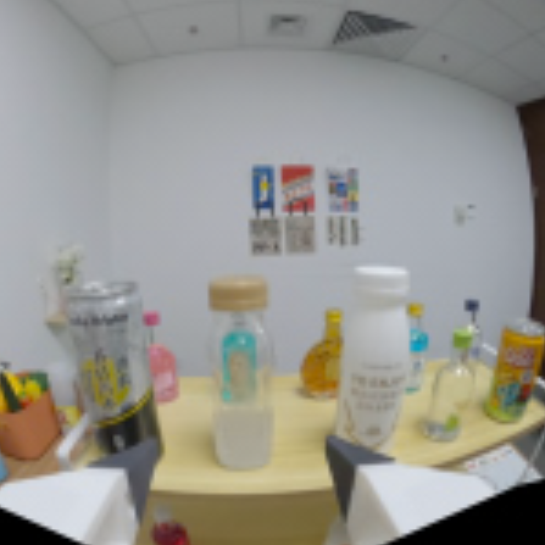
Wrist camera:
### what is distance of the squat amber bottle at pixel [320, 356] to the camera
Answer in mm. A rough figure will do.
318 mm.

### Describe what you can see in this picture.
Your white gripper jaws are in front of an assortment of bottles and cans, with posters on a white wall behind them.

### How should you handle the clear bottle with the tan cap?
Grip it gently around its body and keep it upright, since it has liquid inside.

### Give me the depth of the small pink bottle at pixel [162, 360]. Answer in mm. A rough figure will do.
308 mm.

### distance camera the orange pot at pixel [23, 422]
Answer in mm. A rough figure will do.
489 mm.

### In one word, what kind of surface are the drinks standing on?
Table

